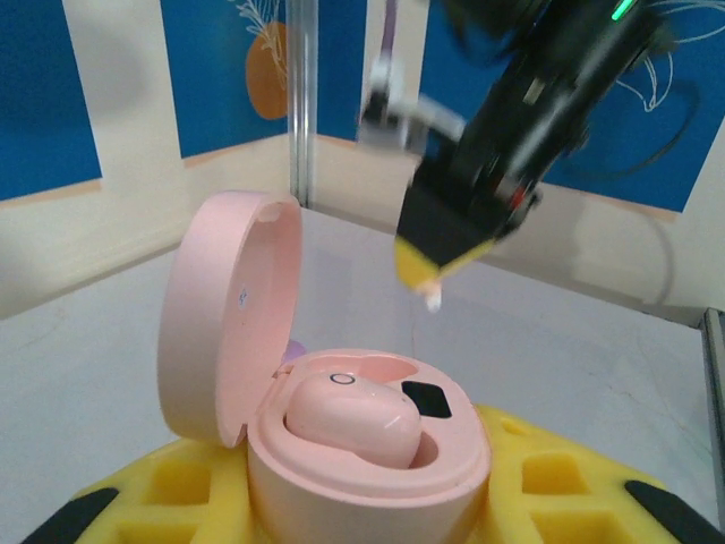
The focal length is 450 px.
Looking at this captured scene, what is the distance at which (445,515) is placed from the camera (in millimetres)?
62

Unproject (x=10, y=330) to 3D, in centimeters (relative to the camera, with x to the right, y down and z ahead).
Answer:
(-39.2, 6.6, 49.1)

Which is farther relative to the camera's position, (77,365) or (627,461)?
(77,365)

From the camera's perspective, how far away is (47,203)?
0.529 meters

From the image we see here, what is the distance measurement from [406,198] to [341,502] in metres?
0.226

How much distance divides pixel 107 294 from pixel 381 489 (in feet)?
1.978

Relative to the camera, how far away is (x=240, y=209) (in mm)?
70

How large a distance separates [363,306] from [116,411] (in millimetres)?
299

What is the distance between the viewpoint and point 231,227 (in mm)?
67

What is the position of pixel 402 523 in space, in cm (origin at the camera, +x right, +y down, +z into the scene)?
(0.5, 3.5, 6.1)

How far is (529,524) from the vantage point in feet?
0.192

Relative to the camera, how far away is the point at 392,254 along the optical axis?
716 millimetres

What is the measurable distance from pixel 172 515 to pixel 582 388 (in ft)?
1.616

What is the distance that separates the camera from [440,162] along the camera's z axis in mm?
259

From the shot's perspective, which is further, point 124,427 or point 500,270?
point 500,270

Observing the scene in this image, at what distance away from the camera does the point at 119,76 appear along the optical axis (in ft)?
1.830

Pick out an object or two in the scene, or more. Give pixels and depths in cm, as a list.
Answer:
- open case (227, 317): 6.6 cm

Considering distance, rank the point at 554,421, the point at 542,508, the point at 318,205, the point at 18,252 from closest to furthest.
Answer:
1. the point at 542,508
2. the point at 554,421
3. the point at 18,252
4. the point at 318,205
